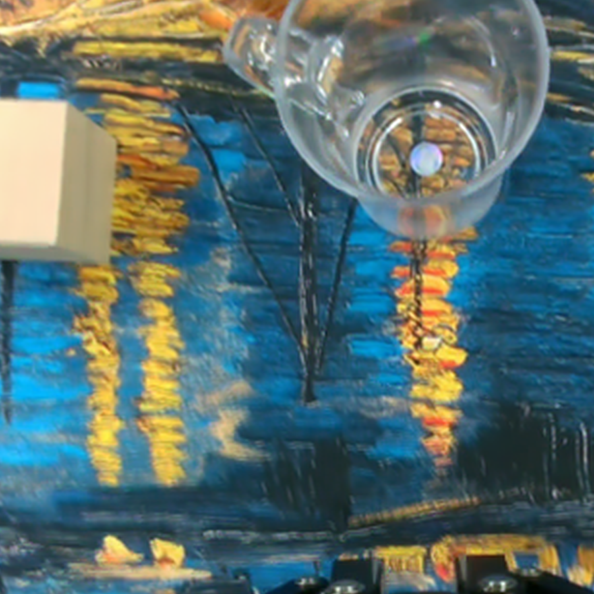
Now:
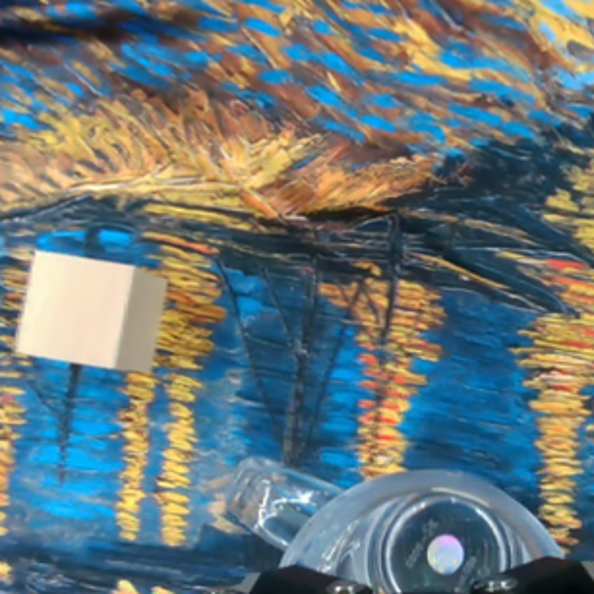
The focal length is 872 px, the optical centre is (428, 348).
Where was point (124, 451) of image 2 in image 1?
[88, 370]
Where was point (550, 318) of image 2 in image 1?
out of view
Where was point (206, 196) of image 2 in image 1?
[152, 23]
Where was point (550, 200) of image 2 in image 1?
out of view
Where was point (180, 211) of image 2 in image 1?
[121, 48]
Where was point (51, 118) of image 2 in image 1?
out of view
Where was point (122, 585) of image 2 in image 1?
[108, 542]
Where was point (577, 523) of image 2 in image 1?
out of view
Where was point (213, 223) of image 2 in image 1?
[167, 58]
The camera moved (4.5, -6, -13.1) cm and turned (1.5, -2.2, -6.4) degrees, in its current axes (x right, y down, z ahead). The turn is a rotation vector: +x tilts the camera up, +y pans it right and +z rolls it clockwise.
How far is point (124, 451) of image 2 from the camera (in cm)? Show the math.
In image 1: (88, 370)
Lens distortion: small
Corrected for the turn = (88, 370) rotated by (-1.5, 2.2, 6.4) degrees = (124, 357)
Disparity in y = 357 − 451 = -94 px
Pixels from centre = 357 − 348 = 9 px
Depth = (focal length × move down − pixels from centre × move ahead) / disparity = (872 × (-6) − 9 × (-13.1)) / (-94) = (-5232 − (-117.9)) / (-94) = -5114.1 / (-94) = 54.4 cm
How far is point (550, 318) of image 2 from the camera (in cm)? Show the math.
In image 1: out of view, so can't triangulate
Depth ≈ 54.1 cm
